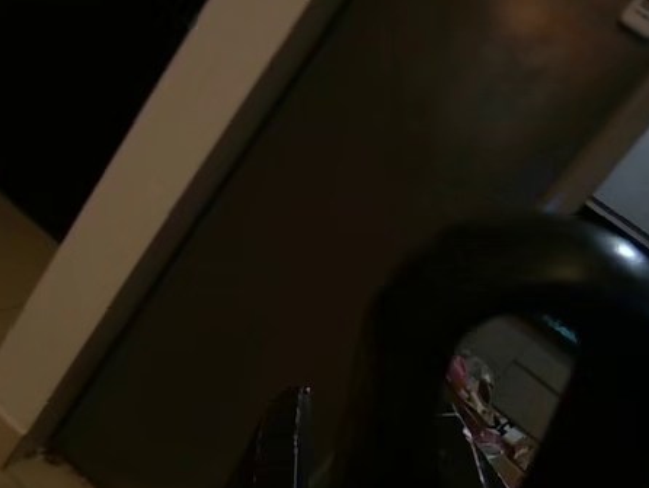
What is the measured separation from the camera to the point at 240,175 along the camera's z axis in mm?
1087

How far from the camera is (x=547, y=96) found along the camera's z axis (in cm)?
100.0

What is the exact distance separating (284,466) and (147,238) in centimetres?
95.9

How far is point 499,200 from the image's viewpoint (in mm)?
1020

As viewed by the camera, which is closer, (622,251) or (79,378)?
(622,251)

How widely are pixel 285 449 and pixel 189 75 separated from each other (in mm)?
958

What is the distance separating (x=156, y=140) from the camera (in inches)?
38.55

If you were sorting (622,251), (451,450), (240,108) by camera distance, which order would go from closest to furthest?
(622,251) < (451,450) < (240,108)

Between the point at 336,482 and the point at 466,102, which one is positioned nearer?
the point at 336,482

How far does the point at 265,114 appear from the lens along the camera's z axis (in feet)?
3.49

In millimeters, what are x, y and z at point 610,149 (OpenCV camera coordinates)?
(464, -152, 992)

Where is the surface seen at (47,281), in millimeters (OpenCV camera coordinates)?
(-500, 68, 1036)

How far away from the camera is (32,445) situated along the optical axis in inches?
44.29

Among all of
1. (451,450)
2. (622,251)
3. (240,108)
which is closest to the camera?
(622,251)

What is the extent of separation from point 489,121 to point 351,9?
12.05 inches

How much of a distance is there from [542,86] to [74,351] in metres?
0.93

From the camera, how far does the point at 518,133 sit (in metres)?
1.01

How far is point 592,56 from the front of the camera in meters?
0.99

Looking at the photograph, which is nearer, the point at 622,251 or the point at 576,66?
the point at 622,251

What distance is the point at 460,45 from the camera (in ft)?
3.34

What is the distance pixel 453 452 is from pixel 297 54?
3.296 feet

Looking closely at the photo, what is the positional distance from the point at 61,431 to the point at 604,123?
117.7 centimetres

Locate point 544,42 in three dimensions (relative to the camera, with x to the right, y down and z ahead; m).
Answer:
(0.357, -0.325, 0.999)
